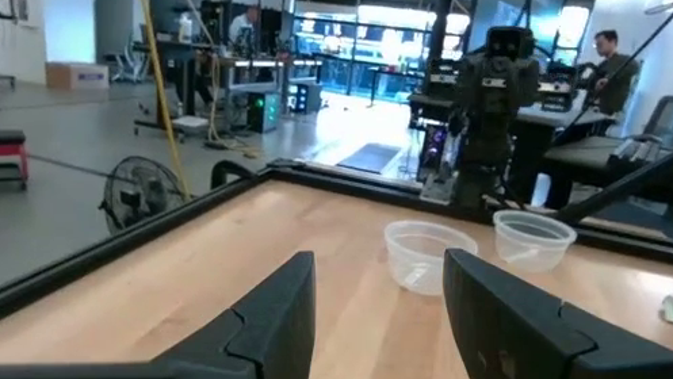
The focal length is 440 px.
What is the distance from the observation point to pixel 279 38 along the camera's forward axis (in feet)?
16.588

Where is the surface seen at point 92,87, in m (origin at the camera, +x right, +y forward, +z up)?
(-3.074, 5.490, 1.289)

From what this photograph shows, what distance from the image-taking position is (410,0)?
15.987 ft

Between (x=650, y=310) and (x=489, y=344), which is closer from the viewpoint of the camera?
(x=489, y=344)

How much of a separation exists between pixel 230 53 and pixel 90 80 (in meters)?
2.103

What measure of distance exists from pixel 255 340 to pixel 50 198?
3.296 m

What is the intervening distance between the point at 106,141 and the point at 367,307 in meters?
4.356

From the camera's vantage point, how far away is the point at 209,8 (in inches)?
175.65

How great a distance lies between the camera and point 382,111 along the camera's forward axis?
509.3cm

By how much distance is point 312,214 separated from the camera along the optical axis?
0.686 meters

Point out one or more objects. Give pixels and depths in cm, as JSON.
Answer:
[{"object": "desk", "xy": [553, 115], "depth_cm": 114.5}]

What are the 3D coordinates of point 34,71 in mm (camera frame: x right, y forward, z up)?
(-3549, 5099, 1392)

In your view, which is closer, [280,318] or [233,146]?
[280,318]

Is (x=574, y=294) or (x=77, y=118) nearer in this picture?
(x=574, y=294)

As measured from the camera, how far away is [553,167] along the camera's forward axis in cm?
113.1

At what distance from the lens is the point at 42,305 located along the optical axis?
0.396m

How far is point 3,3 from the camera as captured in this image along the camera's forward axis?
477.3 cm

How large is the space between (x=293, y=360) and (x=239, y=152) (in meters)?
4.319
